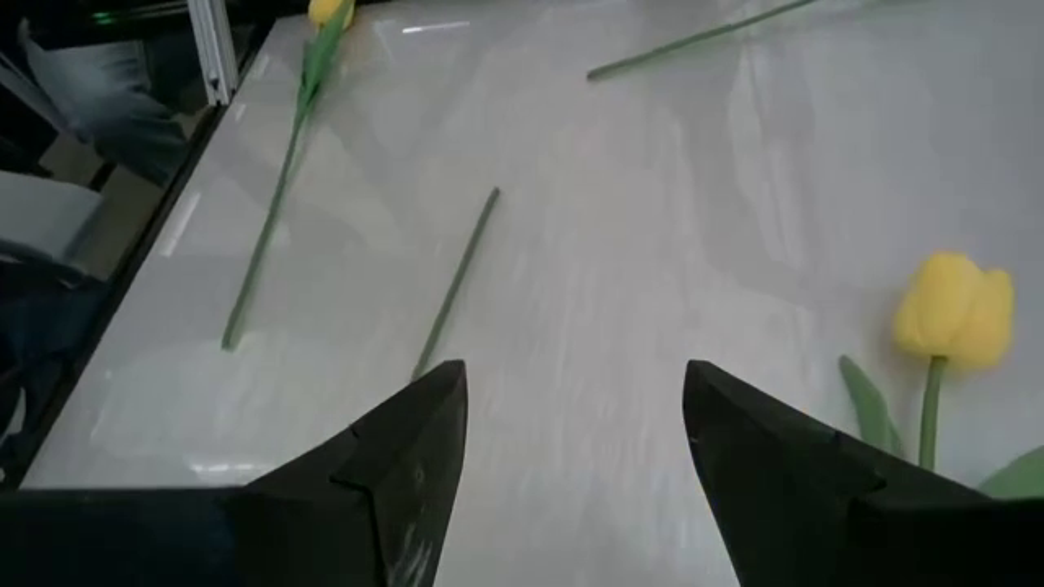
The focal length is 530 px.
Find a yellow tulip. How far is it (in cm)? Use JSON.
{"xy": [951, 325], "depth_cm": 19.5}
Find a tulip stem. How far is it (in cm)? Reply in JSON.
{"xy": [930, 413], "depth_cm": 20.2}
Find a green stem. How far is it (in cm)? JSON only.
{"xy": [625, 64], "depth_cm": 35.0}
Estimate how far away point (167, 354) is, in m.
0.313
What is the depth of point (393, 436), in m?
0.071
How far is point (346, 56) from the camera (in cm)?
42.7
